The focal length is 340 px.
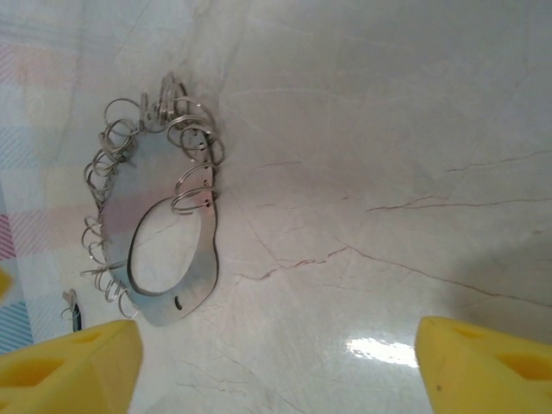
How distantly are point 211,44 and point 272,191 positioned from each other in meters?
0.07

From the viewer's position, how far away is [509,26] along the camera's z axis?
3.14 inches

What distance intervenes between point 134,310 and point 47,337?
0.37m

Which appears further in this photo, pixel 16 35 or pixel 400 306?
pixel 16 35

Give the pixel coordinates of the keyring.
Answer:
(204,260)

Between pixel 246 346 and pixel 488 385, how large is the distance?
0.12 metres

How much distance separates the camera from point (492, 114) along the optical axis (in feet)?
0.28

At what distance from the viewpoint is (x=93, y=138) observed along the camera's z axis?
0.884ft

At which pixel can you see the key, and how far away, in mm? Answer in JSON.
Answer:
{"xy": [73, 313], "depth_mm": 381}

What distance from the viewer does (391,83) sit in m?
0.10

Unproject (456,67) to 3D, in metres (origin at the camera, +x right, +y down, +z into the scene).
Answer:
(0.049, -0.037, 0.088)

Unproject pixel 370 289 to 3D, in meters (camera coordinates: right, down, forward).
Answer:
(0.034, 0.028, 0.116)

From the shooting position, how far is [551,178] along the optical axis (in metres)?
0.08

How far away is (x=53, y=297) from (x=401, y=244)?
1.622ft

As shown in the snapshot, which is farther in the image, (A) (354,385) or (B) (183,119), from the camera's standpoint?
(B) (183,119)

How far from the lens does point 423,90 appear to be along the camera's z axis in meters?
0.10

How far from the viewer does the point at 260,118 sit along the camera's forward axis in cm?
14.0

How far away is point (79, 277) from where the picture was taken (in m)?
0.35

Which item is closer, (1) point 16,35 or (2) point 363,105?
(2) point 363,105
